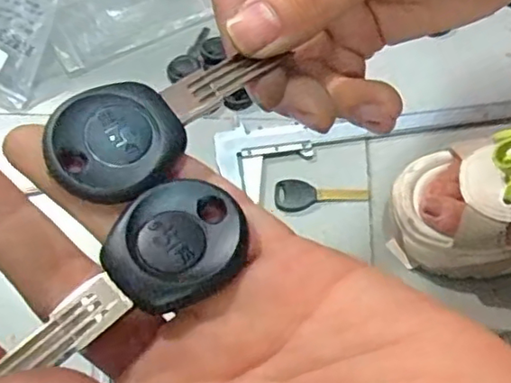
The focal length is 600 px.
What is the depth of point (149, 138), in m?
0.150
